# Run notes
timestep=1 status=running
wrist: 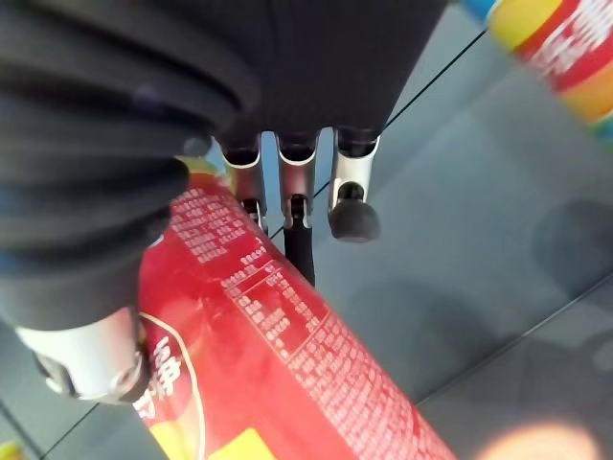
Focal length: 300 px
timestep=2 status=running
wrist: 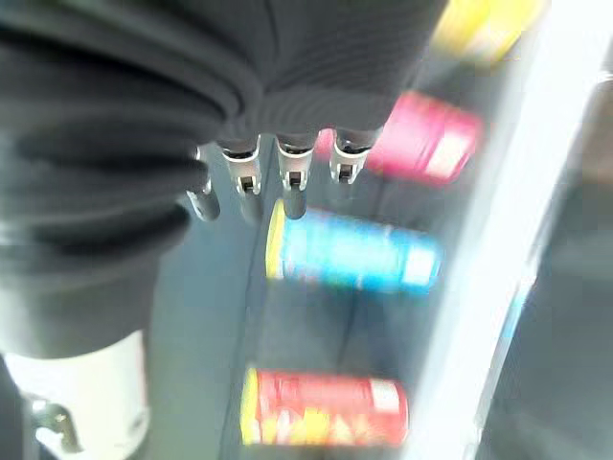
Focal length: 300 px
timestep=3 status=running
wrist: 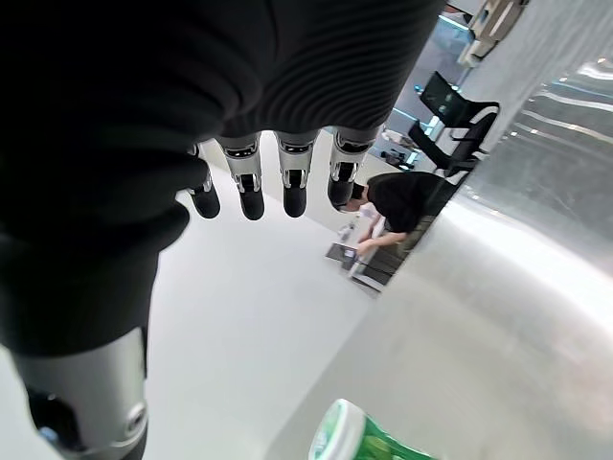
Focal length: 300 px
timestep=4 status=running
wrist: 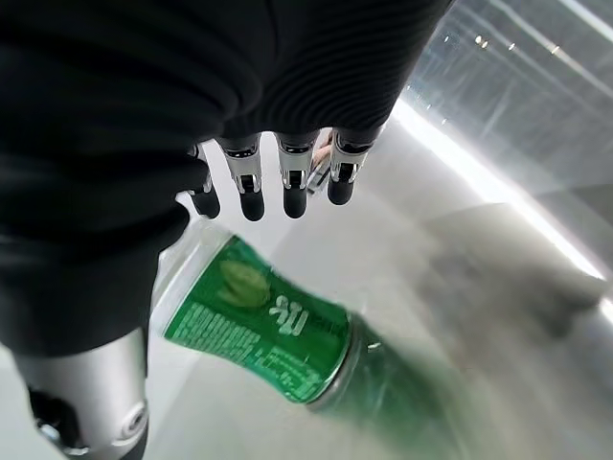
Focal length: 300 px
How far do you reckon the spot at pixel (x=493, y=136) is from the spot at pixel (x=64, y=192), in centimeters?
21.9
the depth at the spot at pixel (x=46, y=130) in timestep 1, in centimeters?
4.3
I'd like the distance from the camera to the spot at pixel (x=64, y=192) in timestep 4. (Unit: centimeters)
3.9
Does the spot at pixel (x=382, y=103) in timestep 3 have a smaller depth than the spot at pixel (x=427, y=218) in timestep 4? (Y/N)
Y.
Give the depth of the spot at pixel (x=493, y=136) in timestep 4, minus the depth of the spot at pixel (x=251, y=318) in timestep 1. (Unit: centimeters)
10.2
